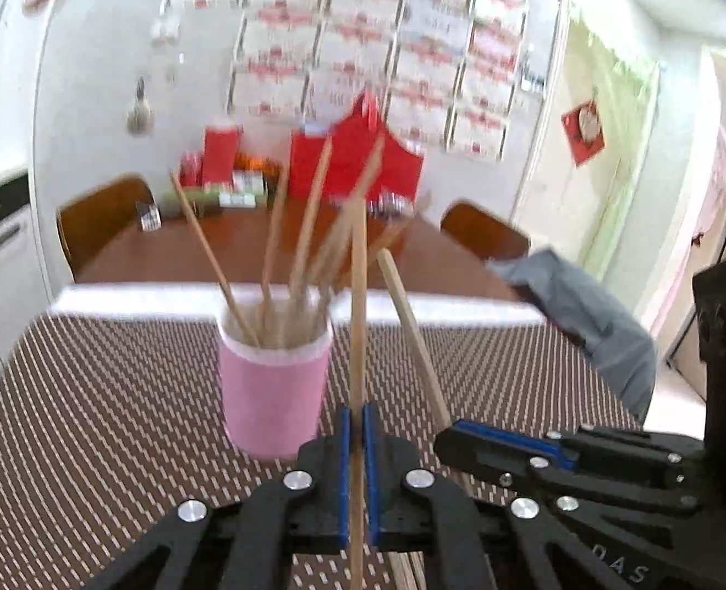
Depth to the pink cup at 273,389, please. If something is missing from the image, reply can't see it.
22.4 cm
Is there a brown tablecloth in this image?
Yes
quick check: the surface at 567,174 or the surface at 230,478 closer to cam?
The surface at 230,478
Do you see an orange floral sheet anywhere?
No
